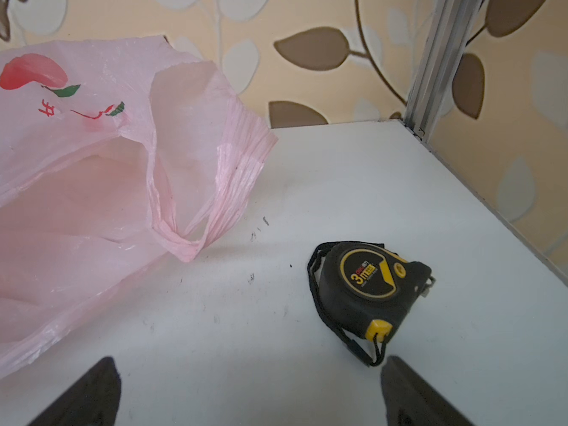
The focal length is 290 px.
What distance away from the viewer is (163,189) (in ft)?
0.611

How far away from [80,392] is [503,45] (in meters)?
0.450

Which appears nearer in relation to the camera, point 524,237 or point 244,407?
point 244,407

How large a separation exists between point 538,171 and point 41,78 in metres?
0.487

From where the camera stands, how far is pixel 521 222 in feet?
1.086

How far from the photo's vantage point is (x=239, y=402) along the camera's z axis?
172mm

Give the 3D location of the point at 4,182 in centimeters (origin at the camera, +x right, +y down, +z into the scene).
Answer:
(-16.9, -1.7, 15.2)

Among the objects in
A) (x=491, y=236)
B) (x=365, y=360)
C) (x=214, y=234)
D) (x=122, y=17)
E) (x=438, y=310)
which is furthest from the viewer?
(x=122, y=17)

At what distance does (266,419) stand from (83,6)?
470 millimetres

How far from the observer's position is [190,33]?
375 millimetres

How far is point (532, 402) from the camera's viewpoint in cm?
18.7

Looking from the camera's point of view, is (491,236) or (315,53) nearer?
(491,236)

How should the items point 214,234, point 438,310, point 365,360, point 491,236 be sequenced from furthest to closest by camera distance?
point 491,236 > point 438,310 > point 365,360 > point 214,234

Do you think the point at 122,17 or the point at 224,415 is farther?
the point at 122,17

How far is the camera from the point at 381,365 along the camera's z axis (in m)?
0.195

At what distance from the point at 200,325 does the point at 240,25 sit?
36.1cm

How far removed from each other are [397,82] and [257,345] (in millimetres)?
421

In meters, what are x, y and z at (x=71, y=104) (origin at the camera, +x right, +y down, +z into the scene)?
(-0.199, -0.094, 0.242)

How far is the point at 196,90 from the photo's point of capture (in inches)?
8.06

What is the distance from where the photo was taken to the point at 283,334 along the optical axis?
204 millimetres

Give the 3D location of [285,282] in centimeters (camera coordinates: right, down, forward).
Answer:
(0.0, 5.3, 23.6)

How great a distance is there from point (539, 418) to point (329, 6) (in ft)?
1.398

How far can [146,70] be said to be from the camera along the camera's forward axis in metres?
0.211
